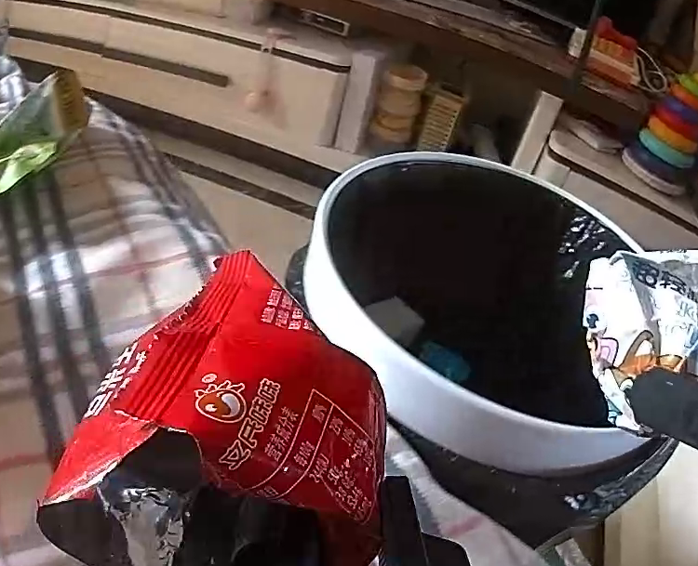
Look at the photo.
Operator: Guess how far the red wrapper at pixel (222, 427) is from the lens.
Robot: 8.3 centimeters.
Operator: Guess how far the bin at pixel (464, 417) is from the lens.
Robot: 19.4 centimeters.
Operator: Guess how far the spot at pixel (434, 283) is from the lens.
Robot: 37.7 centimeters.
